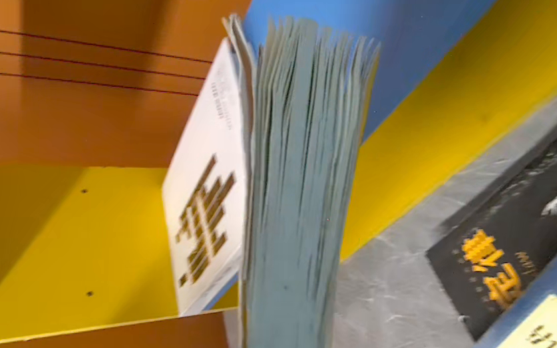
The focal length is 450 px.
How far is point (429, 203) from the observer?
42.5 cm

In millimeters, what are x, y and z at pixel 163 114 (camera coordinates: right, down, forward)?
(-191, -93, 745)

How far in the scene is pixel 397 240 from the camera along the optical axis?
462 mm

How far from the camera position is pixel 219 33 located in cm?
63.1

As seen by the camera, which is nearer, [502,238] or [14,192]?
[502,238]

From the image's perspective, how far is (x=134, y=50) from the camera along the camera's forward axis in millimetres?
617

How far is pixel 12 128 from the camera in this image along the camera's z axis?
26.97 inches

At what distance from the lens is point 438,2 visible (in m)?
0.238

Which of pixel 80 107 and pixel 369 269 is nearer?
pixel 369 269

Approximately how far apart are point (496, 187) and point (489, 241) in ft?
0.145

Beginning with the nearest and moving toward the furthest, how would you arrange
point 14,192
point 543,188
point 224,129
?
1. point 543,188
2. point 224,129
3. point 14,192

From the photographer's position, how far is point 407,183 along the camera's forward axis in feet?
1.432

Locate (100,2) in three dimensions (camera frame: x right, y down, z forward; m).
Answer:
(-0.215, -0.193, 0.542)

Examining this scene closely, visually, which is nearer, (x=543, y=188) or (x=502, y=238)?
(x=543, y=188)

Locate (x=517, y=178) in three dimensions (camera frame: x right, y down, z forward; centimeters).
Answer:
(17.6, 0.3, 33.0)

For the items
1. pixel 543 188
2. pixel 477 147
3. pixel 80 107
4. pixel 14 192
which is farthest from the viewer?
pixel 80 107

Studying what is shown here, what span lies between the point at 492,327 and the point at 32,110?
0.648m

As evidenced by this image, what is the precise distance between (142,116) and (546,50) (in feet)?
1.927

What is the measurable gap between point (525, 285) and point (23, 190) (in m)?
0.537

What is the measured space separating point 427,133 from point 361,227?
0.133 meters

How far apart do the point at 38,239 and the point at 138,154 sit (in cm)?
32.1

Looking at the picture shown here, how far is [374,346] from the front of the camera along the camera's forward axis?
49.0 cm

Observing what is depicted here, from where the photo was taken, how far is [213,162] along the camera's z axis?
0.452m
